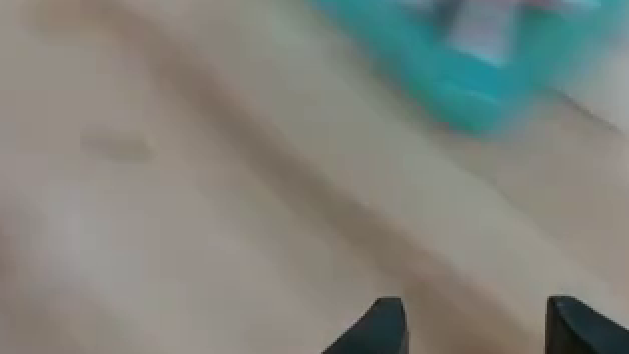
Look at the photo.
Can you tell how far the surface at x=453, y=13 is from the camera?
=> about 27.5cm
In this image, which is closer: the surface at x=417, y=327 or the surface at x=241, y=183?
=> the surface at x=417, y=327
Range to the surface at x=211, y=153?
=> about 28.7cm
